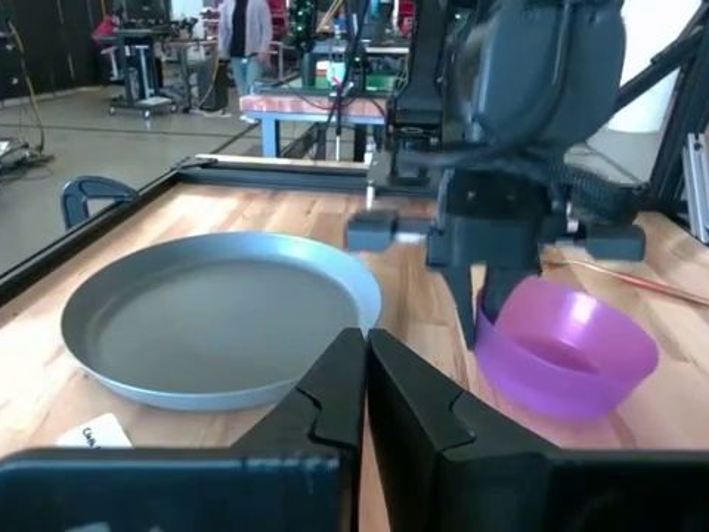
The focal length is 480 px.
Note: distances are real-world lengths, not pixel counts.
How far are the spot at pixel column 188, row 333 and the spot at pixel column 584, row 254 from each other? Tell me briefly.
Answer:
Roughly 45.0 cm.
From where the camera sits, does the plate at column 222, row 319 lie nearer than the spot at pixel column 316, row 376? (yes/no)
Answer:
No.
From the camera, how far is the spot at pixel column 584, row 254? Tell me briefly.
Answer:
57.2 cm from the camera.
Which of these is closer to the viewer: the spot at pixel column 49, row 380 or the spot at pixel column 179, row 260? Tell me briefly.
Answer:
The spot at pixel column 49, row 380, it seems.
